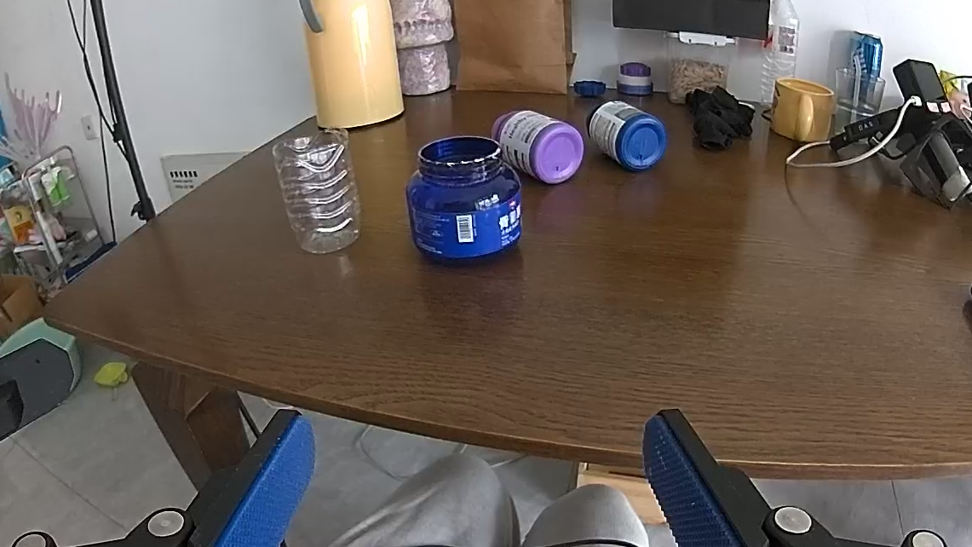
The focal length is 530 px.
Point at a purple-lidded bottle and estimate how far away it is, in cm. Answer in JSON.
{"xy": [546, 148], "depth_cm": 48.9}
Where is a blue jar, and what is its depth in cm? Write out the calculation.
Position in the image: (461, 191)
Edge pixels: (407, 199), (520, 195)
Size in the image = √((520 − 407)² + (199 − 195)²) = 113 px
Actual size ≈ 8.3 cm
Depth = focal length × actual size ÷ size in the image = 530 × 8.3 ÷ 113 = 38.9 cm
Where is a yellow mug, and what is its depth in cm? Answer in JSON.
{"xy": [802, 110], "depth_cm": 58.6}
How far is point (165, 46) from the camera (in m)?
1.097
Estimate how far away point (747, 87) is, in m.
0.763
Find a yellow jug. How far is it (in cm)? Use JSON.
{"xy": [352, 52], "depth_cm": 68.8}
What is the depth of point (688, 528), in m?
0.085
